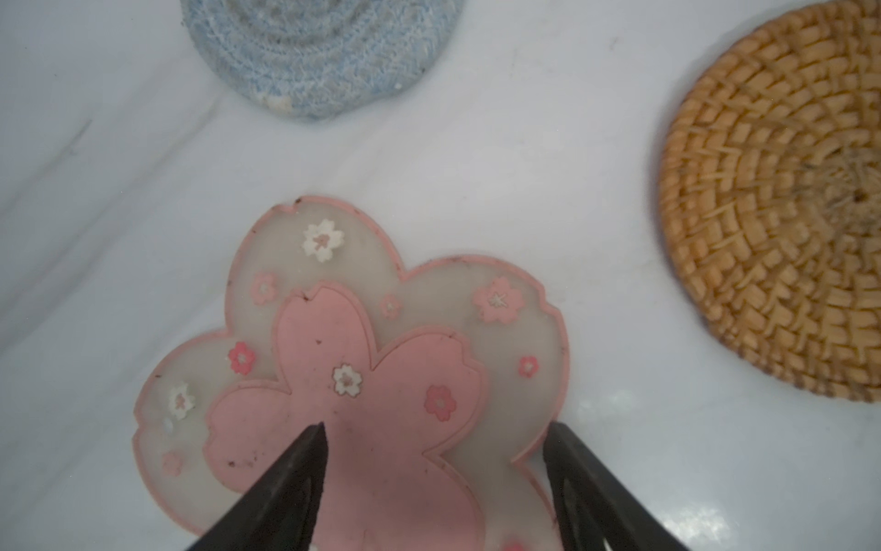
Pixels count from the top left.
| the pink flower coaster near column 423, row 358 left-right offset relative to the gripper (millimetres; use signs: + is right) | -4 |
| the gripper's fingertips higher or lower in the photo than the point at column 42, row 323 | lower |
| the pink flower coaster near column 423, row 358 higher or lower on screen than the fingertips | higher |
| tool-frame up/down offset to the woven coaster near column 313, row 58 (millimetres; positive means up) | 101 |
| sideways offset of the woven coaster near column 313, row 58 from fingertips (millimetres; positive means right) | -45 |
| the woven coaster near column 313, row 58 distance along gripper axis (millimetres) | 70 |
